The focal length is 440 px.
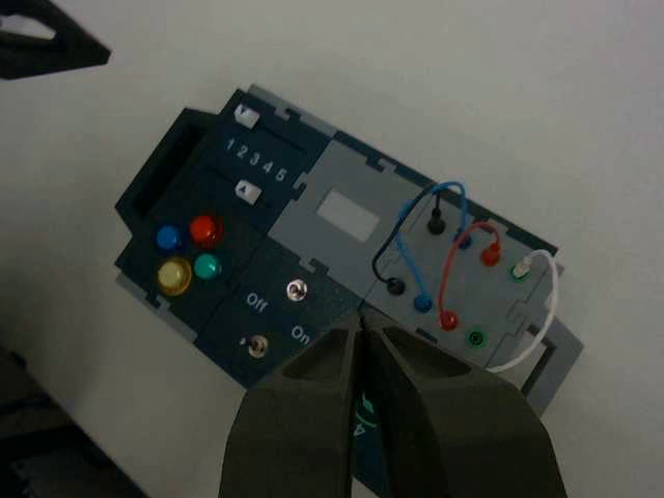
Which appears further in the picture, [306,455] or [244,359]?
[244,359]

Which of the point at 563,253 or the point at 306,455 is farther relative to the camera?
the point at 563,253

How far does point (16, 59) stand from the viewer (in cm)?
26.4

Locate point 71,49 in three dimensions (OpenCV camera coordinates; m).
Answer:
(-0.169, -0.130, 0.284)

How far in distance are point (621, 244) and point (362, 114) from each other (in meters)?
0.275

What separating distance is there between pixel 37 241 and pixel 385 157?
440mm

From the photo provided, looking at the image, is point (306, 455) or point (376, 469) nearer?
point (306, 455)

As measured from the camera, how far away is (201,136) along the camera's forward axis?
0.426m

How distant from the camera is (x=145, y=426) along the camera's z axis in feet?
1.467

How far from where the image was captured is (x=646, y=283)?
0.372 meters

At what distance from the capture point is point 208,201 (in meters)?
0.389

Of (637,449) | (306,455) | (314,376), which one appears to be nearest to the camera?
(306,455)

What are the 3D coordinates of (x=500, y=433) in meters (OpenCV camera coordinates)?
(0.027, 0.030, 0.071)

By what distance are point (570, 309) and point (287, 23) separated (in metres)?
0.433

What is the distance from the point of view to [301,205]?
368 mm

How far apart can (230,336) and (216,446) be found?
142 millimetres

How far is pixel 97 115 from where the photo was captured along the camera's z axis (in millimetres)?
554

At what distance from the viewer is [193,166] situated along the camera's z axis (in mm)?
400

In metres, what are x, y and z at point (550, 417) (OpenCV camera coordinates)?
(0.183, 0.142, 0.366)

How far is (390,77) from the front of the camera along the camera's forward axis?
0.472 m

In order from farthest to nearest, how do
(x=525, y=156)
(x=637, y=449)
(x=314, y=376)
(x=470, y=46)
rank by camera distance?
(x=470, y=46) → (x=525, y=156) → (x=637, y=449) → (x=314, y=376)

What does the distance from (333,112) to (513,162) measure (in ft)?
0.629

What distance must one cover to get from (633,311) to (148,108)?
55.5cm
